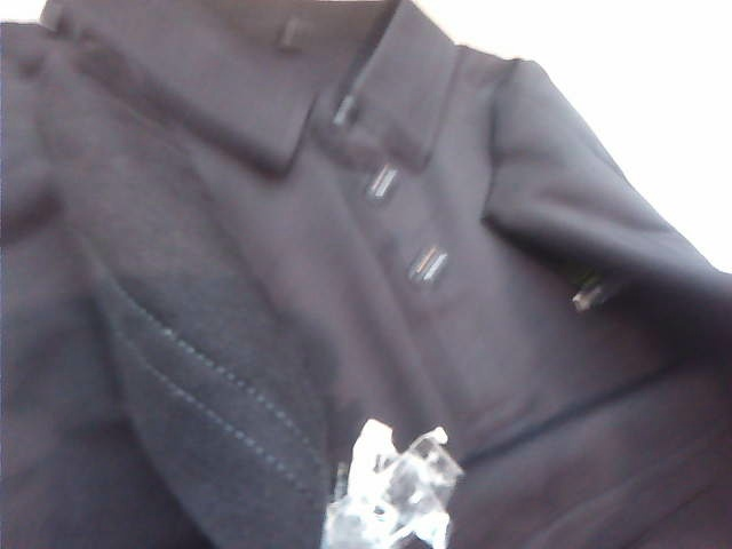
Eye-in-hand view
Give me the depth of point (128,448). Give it in centimetres. 14.2 centimetres
Which one is farther, camera-wise: point (215,516) or point (516,32)? point (516,32)
How far away does point (487,169) sit from the point where this was shot? Give it in centimetres. 26.6 centimetres
What's the range from the camera to point (118,33)? Give it in centimetres. 20.5 centimetres
